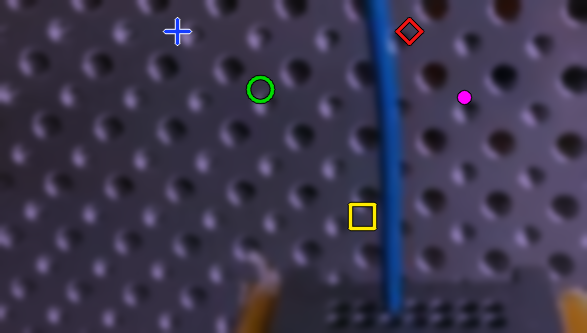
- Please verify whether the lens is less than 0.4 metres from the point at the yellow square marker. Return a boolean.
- true
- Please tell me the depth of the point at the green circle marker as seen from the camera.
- about 0.252 metres
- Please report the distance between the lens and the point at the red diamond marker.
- about 0.234 metres
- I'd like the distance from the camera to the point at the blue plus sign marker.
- about 0.251 metres
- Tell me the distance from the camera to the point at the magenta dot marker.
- about 0.238 metres
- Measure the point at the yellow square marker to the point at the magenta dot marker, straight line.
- about 0.051 metres
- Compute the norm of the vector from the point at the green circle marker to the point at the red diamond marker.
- about 0.048 metres
